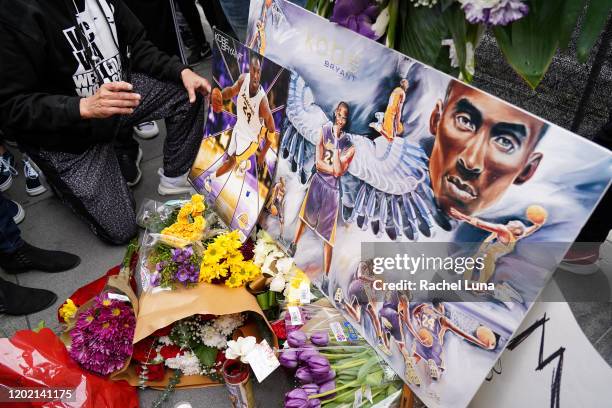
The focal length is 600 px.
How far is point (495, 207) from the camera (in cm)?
111.0
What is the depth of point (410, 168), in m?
1.243
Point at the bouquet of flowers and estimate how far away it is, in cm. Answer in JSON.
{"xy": [103, 320], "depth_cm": 153.5}
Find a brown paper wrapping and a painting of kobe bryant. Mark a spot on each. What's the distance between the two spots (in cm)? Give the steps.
Brown paper wrapping: at (187, 307), depth ≈ 148.0 cm
Painting of kobe bryant: at (241, 133), depth ≈ 167.6 cm
Difference in the image plane ≈ 46.5 cm
Depth difference = 167.6 - 148.0 = 19.6 cm
Straight-line distance = sqrt(difference in the image plane^2 + depth difference^2) = sqrt(46.5^2 + 19.6^2) = 50.5 cm
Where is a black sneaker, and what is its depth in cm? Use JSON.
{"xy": [32, 179], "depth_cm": 234.3}
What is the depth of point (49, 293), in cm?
186.2
